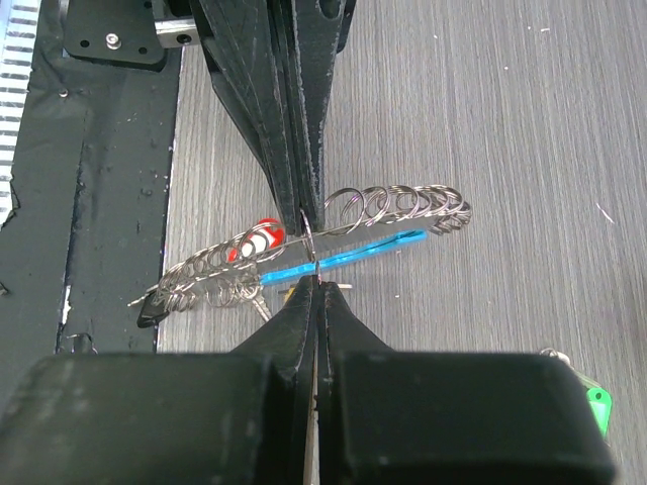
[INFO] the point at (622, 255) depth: 0.349m.
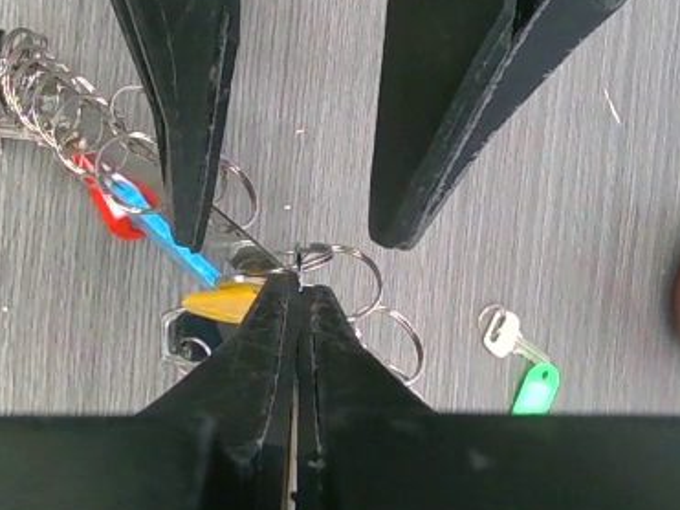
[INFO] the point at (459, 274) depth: 0.376m.
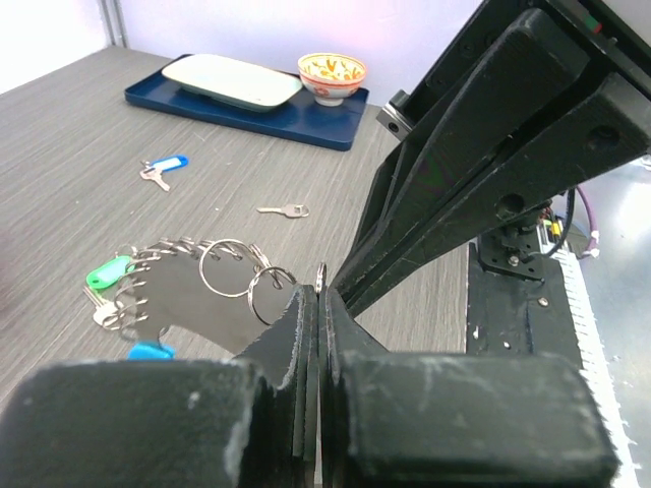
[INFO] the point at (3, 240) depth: 0.388m.
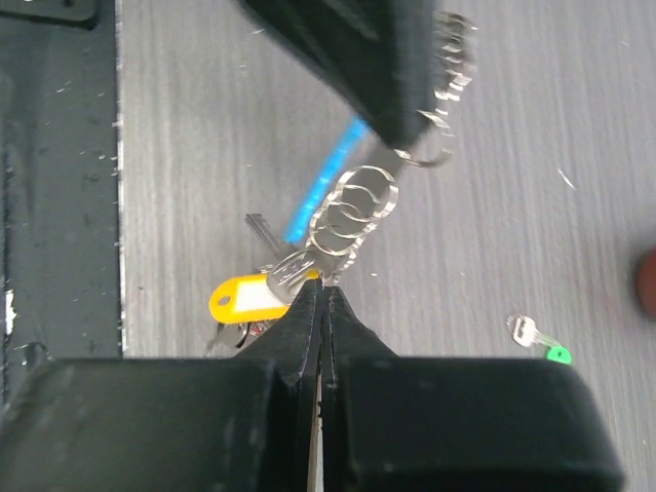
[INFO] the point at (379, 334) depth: 0.300m.
